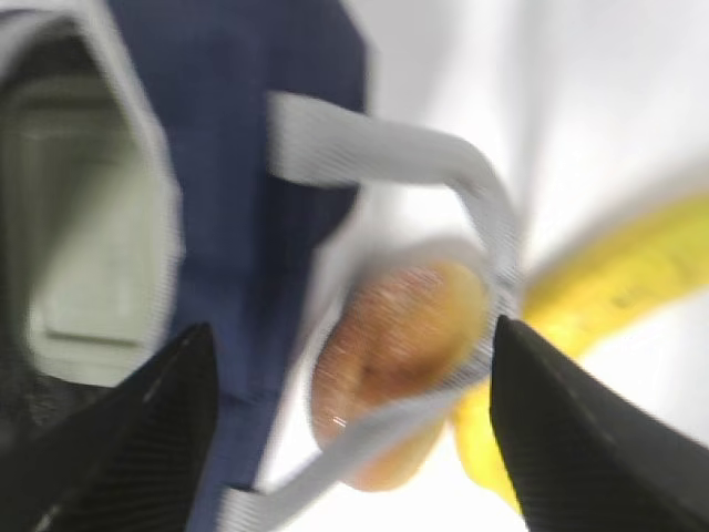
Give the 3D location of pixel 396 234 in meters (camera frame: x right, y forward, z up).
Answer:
(0.019, 0.265, 0.006)

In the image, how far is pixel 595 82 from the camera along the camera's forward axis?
22.2 cm

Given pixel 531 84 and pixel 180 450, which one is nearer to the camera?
pixel 180 450

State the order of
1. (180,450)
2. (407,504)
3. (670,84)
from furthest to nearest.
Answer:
(407,504) → (670,84) → (180,450)

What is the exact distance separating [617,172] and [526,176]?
0.116 feet

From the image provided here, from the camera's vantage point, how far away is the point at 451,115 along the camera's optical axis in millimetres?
245

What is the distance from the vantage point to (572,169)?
231mm

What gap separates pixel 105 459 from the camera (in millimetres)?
71

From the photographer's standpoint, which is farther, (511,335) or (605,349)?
(605,349)

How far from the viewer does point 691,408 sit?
0.755 feet

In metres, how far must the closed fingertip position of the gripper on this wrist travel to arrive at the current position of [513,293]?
0.145

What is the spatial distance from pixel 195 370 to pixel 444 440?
197mm

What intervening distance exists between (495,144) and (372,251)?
7.8 centimetres

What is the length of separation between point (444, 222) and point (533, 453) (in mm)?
165

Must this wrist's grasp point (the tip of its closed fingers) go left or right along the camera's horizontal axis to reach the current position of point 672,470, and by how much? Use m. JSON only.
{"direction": "right", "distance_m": 0.040}

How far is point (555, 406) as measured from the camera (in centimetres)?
8.8

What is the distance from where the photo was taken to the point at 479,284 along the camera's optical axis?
0.249 metres

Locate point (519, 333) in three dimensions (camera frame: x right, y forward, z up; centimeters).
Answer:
(3.3, 11.0, -1.8)

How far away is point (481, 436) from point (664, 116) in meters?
0.159

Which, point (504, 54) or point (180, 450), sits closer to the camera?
point (180, 450)

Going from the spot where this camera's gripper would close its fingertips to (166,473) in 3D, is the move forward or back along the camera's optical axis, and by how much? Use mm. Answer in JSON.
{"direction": "back", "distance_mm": 29}

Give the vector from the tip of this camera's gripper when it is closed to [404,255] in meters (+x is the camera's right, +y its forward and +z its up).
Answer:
(0.024, 0.144, 0.021)

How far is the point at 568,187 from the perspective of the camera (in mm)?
233

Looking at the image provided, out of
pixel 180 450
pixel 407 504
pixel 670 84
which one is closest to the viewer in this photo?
pixel 180 450

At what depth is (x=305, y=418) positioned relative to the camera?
301 millimetres

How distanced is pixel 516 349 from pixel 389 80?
0.178 metres

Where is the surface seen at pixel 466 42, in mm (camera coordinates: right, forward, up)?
(48, 238, 88)
